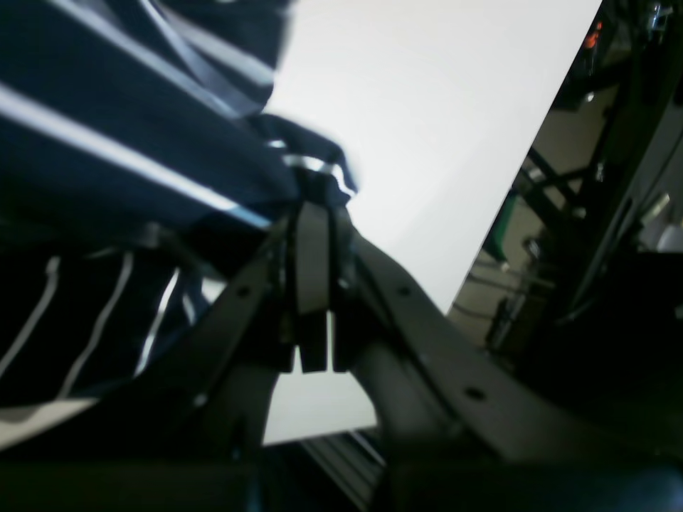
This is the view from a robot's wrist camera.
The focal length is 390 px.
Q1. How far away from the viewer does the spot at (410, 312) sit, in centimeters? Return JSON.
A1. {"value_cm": 7.5}

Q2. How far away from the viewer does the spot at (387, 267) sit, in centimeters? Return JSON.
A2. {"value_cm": 8.9}

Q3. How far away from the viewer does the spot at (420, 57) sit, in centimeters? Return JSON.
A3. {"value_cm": 29.2}

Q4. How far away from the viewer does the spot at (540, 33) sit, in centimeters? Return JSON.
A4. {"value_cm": 39.4}

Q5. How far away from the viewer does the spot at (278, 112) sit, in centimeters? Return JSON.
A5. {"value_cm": 23.1}

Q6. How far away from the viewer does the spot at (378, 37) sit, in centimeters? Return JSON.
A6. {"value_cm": 25.8}

